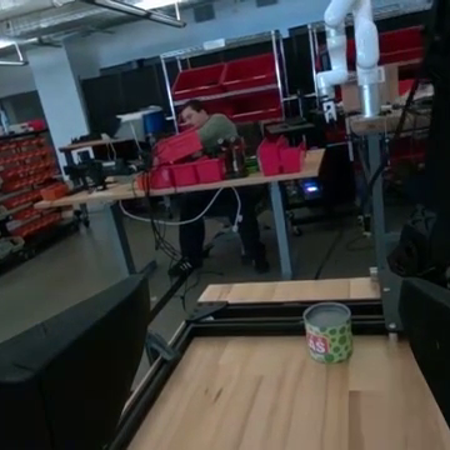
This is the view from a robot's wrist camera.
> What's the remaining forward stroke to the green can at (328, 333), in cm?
35.6
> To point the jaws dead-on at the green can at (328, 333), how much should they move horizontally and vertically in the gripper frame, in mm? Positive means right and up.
(+94, -254)
